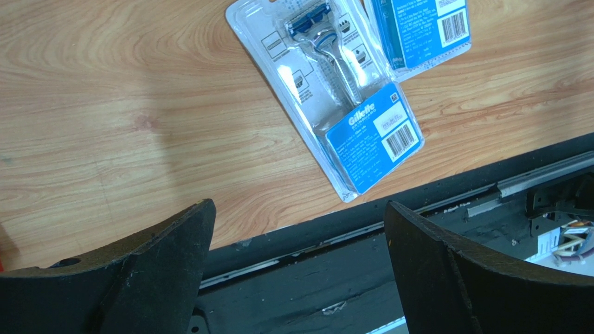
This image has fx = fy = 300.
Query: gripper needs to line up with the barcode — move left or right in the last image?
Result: right
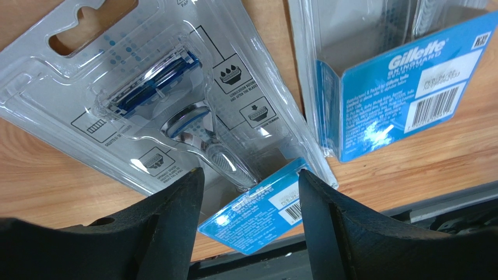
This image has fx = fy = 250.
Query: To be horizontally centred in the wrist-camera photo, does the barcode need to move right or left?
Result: left
